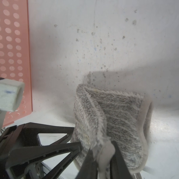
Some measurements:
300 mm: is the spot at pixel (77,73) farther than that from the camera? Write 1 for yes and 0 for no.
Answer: 0
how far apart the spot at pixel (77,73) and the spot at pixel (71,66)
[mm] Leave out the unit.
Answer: 17
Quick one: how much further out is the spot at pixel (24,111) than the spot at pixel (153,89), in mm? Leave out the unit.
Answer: 202
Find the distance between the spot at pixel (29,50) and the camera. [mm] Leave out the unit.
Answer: 273
